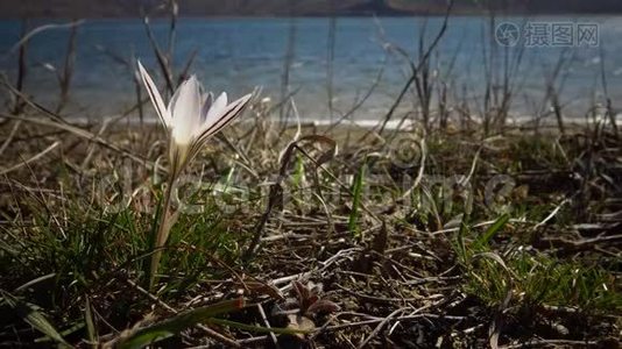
sensor-to-flower stem distance (inches) = 17.2
estimated depth of the flower petal at (185, 111) (inches) = 16.5
true distance the flower petal at (185, 111) to the flower stem at (162, 230) (inches) = 2.1
the white flower z distance from camera (inches) = 16.6
estimated depth of point (198, 109) (inches) = 16.5
